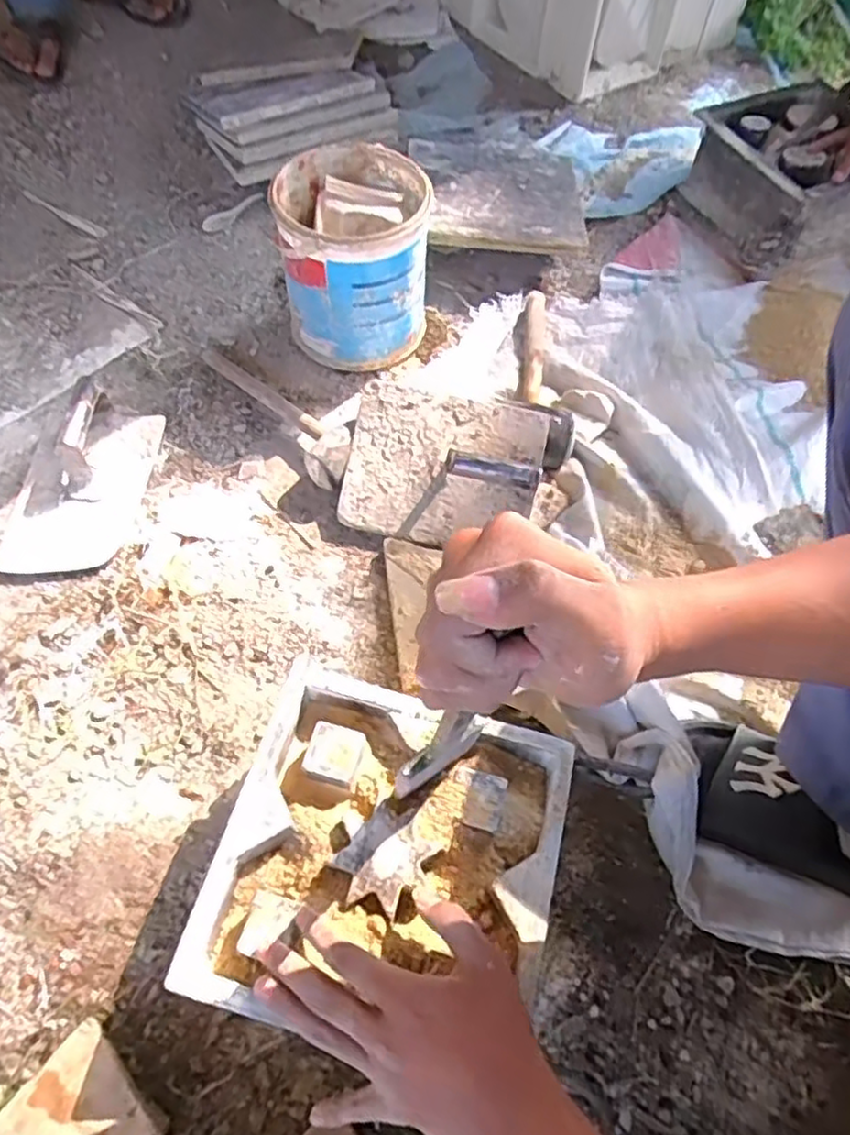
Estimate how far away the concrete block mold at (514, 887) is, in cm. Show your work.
Endpoints: (379, 684), (269, 1026)
Real span ≈ 25.7 cm
Span in the image = sqrt((379 - 269)^2 + (1026 - 684)^2) = 359 px
Focal length ≈ 690 px
Depth = focal length * real span / span in the image = 690 * 25.7 / 359 = 49.4 cm
